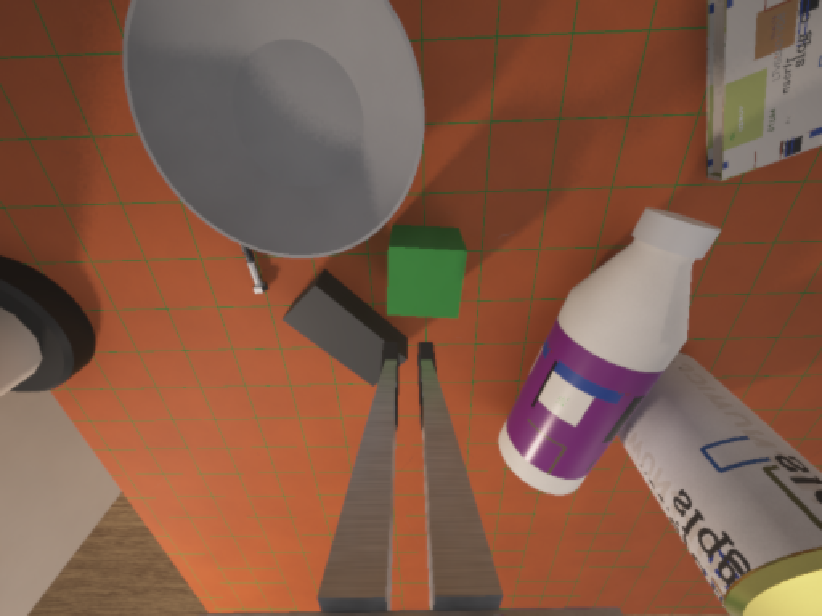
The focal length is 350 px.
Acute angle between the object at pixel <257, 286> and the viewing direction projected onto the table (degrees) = 8
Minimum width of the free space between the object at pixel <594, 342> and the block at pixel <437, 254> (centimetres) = 5.7
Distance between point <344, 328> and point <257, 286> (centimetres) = 5.6
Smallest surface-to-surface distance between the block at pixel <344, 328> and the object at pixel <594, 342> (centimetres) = 7.4
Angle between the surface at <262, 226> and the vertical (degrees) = 41
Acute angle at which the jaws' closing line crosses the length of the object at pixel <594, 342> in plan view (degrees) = 78
